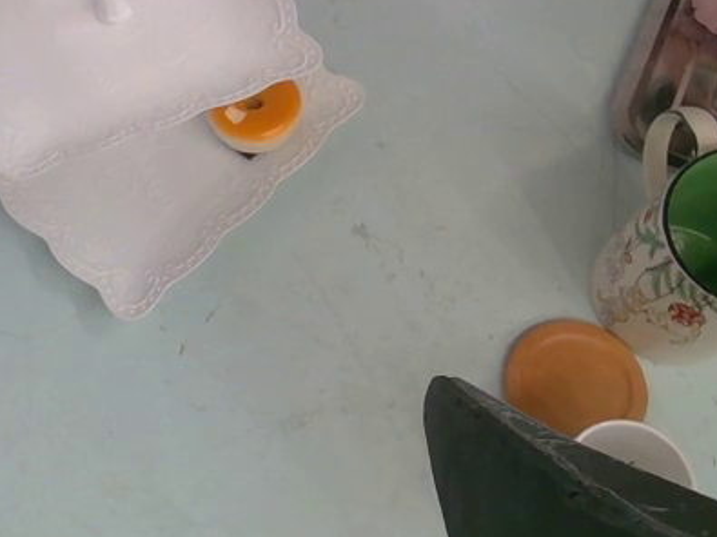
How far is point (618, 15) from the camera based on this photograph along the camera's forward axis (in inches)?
25.76

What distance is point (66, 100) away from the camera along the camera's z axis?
43.0 cm

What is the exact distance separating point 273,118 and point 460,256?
16.3 cm

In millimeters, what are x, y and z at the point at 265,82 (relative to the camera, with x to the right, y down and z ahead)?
(-54, -106, 449)

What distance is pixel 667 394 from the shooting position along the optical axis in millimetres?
552

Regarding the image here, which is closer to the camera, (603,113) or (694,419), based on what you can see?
(694,419)

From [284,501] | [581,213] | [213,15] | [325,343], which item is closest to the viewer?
[213,15]

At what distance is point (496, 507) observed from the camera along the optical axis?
11.9cm

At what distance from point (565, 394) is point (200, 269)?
257mm

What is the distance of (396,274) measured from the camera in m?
0.561

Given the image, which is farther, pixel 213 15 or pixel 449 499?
pixel 213 15

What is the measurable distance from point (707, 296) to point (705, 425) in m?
0.127

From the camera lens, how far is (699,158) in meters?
0.487

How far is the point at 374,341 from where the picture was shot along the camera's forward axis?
54.2cm

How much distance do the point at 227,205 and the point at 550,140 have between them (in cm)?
24.2

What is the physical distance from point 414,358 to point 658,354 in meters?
0.153

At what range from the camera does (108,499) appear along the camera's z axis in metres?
0.485

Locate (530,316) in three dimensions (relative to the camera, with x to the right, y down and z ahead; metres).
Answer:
(0.113, 0.033, 0.561)

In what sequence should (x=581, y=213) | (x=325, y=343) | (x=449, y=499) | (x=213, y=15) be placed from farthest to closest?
(x=581, y=213)
(x=325, y=343)
(x=213, y=15)
(x=449, y=499)

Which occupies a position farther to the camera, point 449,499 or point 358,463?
point 358,463

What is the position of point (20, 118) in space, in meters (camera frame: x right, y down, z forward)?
(-0.190, -0.085, 0.416)

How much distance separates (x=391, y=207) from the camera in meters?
0.578

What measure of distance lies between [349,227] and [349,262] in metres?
0.027
